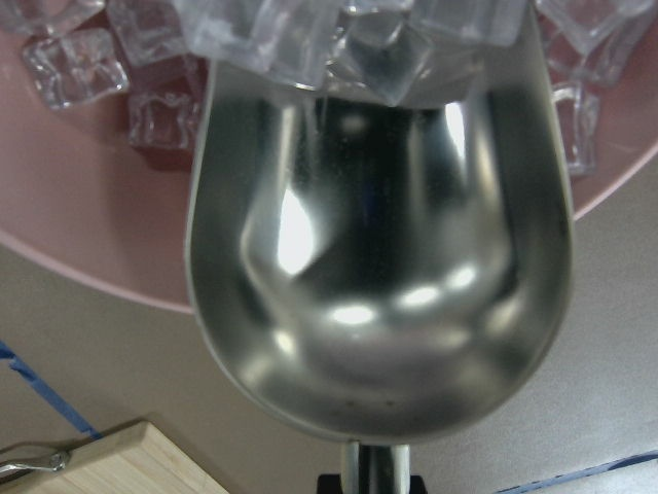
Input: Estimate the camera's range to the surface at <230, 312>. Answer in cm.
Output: 13 cm, roughly.
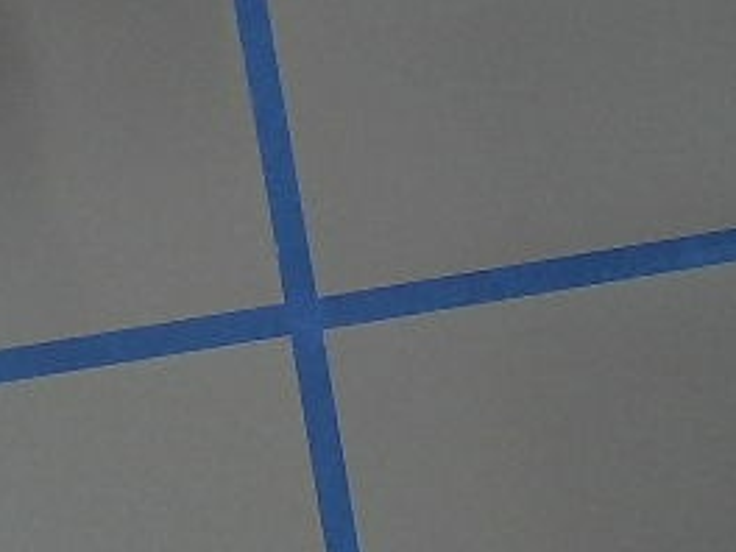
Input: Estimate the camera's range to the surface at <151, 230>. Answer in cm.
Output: 39 cm, roughly.
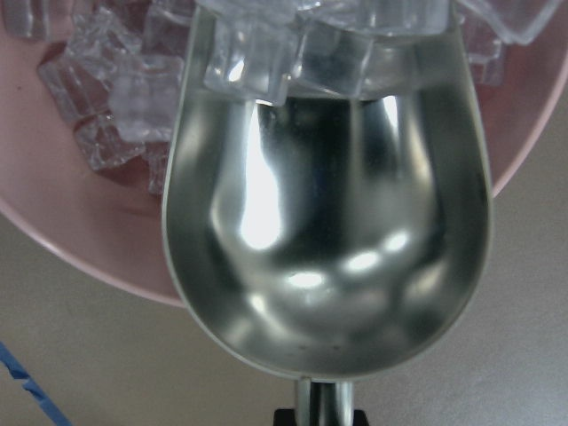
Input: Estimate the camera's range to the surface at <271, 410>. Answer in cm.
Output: 30 cm, roughly.
